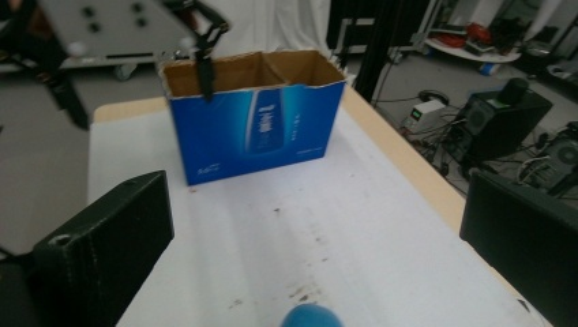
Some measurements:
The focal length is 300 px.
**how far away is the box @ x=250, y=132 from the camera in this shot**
17.0 in

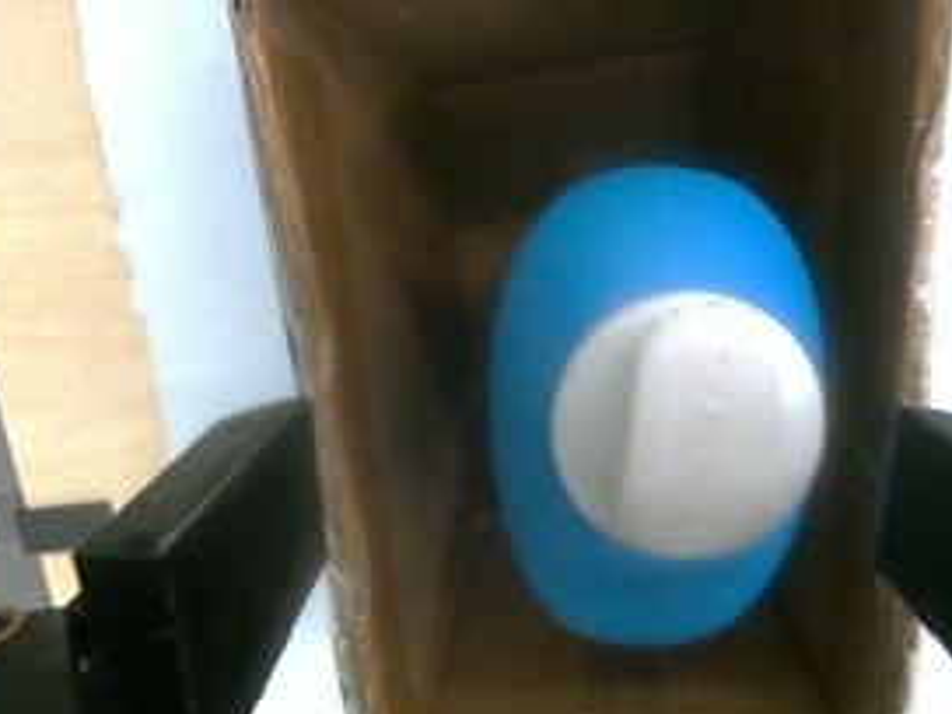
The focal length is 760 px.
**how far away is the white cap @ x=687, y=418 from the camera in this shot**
3.3 in

